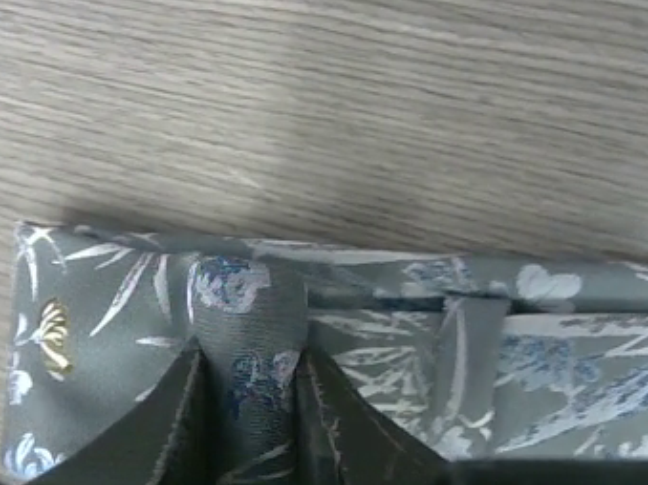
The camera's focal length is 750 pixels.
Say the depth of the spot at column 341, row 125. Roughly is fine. Around 7 in.
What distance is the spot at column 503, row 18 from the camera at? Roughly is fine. Around 6 in.
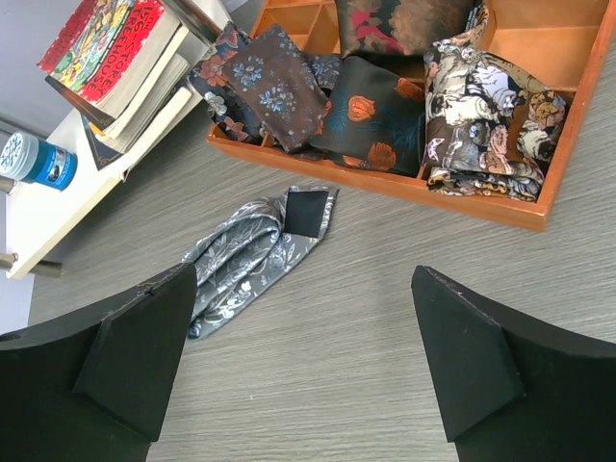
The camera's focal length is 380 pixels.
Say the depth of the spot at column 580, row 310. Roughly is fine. Around 10 in.
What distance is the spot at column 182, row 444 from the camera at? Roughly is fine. Around 16 in.
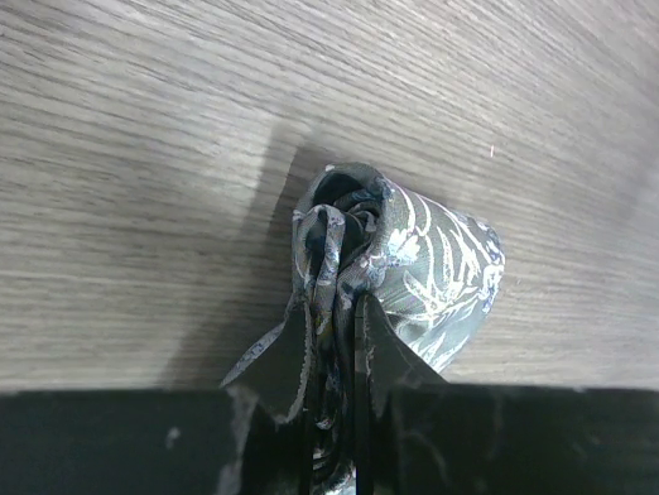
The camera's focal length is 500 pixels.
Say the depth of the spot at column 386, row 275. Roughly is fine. Around 5 in.
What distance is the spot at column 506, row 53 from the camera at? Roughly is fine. Around 7 in.
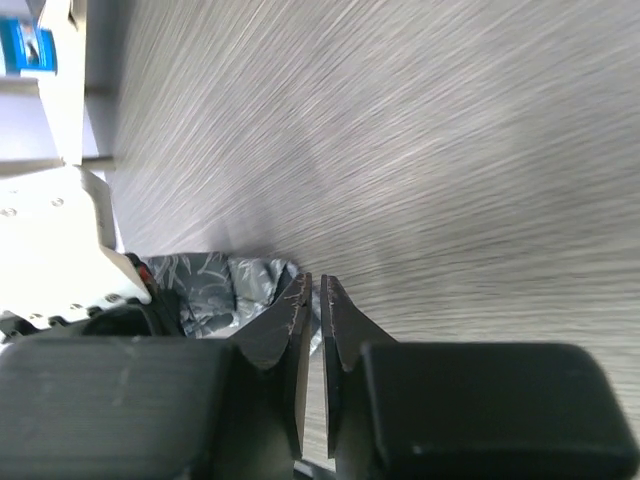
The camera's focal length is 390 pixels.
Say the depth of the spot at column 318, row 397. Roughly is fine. Around 12 in.
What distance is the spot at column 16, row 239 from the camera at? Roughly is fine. Around 6 in.
